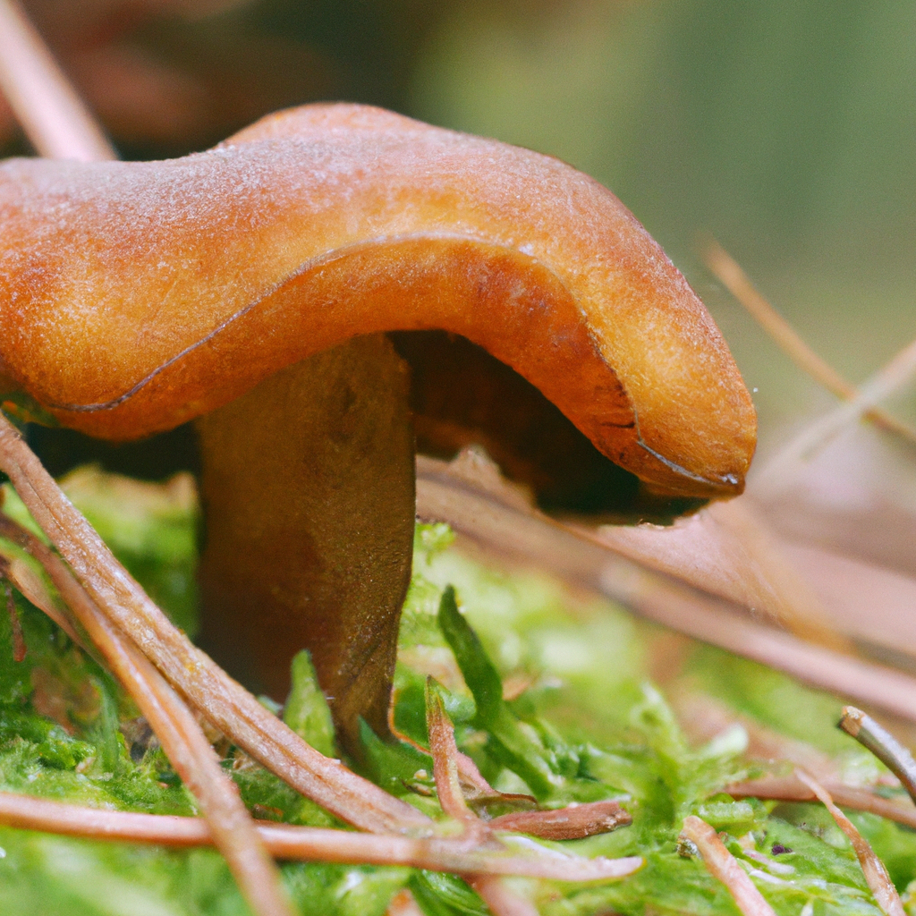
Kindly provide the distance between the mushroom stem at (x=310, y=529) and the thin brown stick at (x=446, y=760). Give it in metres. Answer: Around 0.017 metres.
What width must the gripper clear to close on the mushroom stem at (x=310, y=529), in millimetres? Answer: Somewhere near 12 millimetres.
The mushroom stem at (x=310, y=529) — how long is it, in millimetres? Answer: Probably 23 millimetres.
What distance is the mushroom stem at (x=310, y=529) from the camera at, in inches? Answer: It's roughly 2.7 inches from the lens.
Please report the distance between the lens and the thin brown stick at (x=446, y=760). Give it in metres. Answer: Looks like 0.059 metres.
